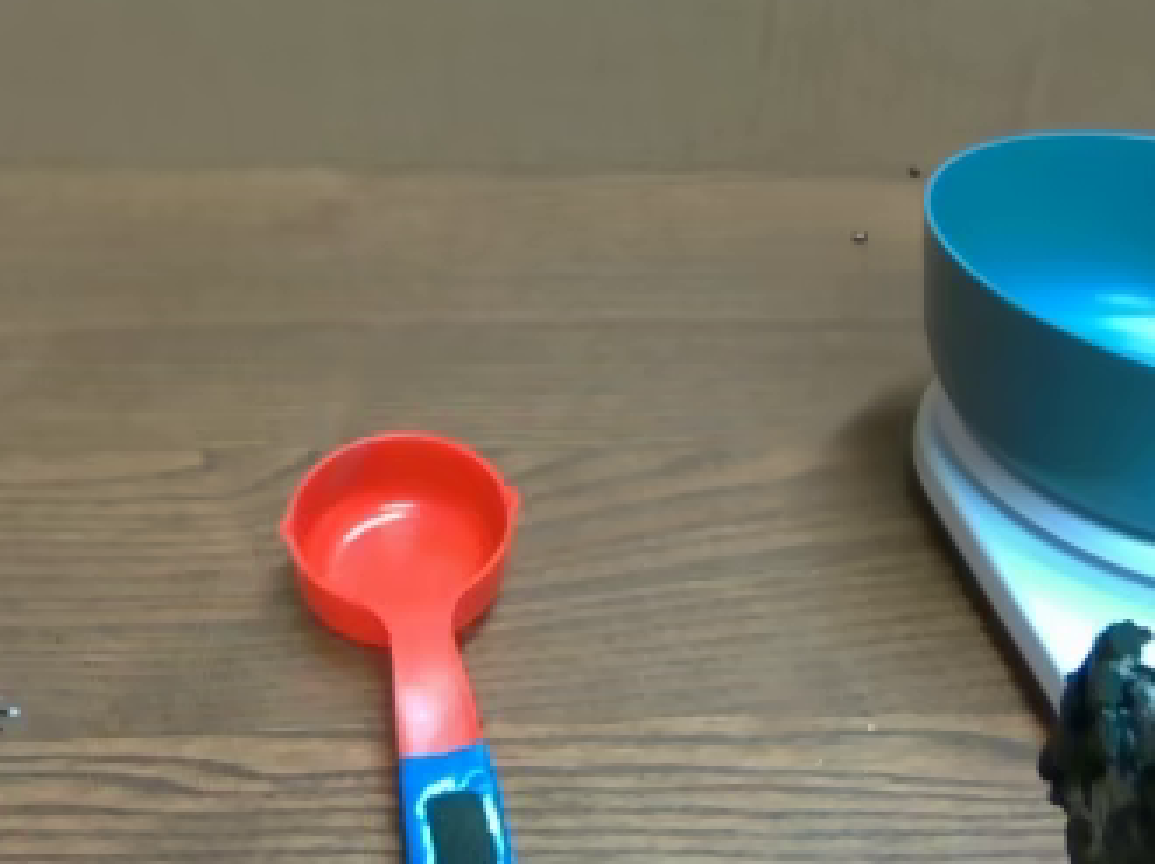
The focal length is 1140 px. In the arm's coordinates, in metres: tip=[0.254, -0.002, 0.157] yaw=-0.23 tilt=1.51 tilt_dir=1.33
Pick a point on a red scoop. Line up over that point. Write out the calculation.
Red scoop: pixel (411, 564)
Where the gripper would land: below the image
Error right in the image ≈ -0.028 m
Error up in the image ≈ 0.186 m
Image right, in the arm's axes = (cos(yaw), sin(yaw)) = (cos(-0.23), sin(-0.23)) = (0.974, -0.228)
Image up, in the arm's axes = (-sin(yaw), cos(yaw)) = (0.228, 0.974)
Move = error right × image right + error up × image up = -0.028 × (0.974, -0.228) + 0.186 × (0.228, 0.974) = (0.015, 0.188) m
Target = tip + move = (0.254, -0.002) + (0.015, 0.188) = (0.269, 0.186) m
Length of the move = √(0.015² + 0.188²) = 0.189 m
Lined up already (within 0.02 m)? 0.189 ≥ 0.02, so no
